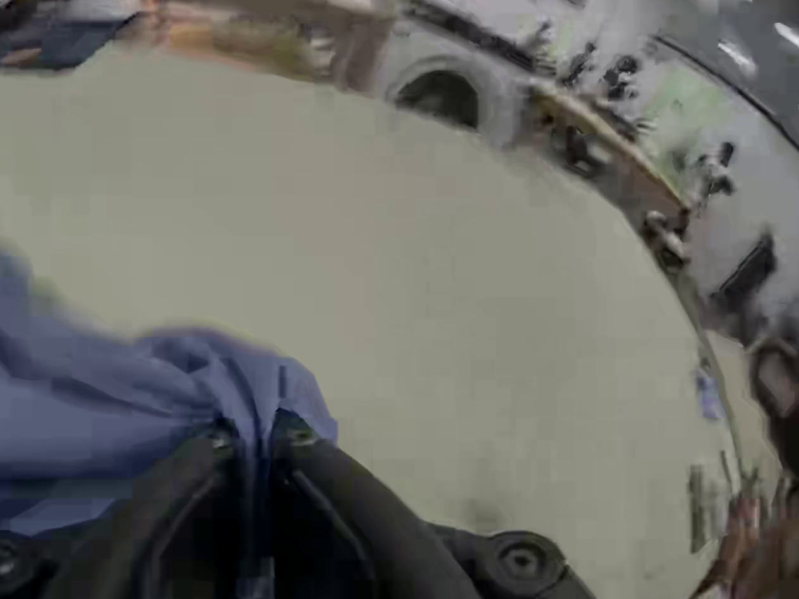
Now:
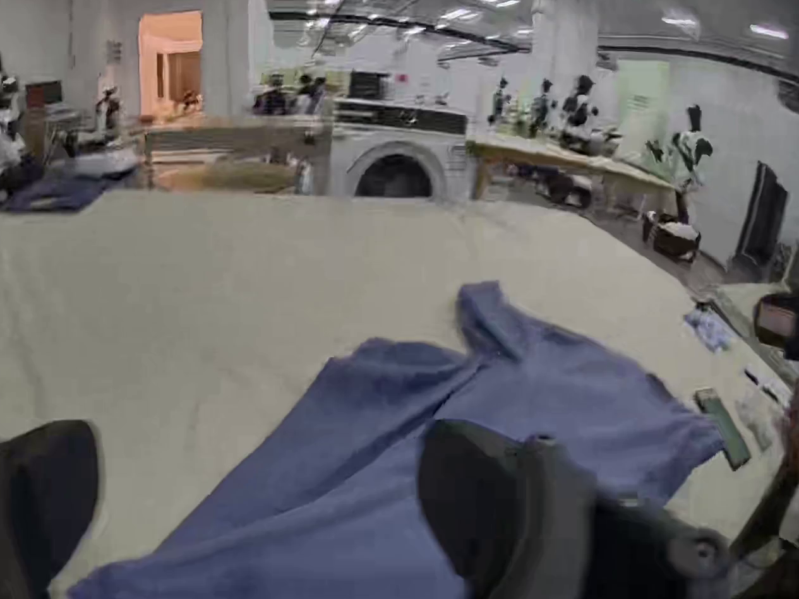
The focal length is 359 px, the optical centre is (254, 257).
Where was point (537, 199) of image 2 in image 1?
[554, 156]
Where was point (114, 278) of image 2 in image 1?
[116, 192]
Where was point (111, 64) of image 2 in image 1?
out of view
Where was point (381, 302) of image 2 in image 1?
[477, 293]
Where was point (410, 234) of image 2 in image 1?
[487, 188]
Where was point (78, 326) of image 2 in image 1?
[61, 288]
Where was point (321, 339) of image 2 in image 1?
[422, 352]
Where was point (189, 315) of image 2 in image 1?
[241, 285]
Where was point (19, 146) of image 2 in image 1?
out of view
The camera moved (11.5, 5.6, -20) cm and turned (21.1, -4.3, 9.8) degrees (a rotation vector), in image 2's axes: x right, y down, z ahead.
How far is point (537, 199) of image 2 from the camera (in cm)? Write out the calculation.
In image 1: (554, 156)
Lens distortion: too large to triangulate
Depth ≈ 345.2 cm
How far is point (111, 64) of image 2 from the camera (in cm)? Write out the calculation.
In image 1: out of view, so can't triangulate
Depth ≈ 530.5 cm
